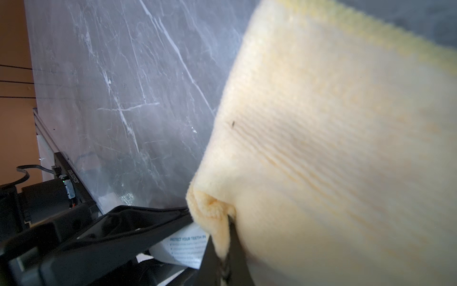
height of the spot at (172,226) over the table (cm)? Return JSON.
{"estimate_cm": 2.8}
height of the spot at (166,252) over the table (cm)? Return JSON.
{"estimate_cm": 2.9}
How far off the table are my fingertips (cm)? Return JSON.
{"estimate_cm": 2.0}
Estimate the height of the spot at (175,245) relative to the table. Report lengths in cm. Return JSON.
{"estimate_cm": 2.7}
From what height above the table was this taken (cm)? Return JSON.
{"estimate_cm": 9.1}
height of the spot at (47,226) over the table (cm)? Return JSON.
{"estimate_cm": 7.7}
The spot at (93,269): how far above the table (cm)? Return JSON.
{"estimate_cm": 6.8}
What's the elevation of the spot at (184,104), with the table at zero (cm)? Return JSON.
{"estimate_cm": 0.0}
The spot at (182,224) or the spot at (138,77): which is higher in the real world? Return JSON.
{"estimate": "spot at (182,224)"}
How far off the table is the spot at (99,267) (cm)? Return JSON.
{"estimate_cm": 6.6}
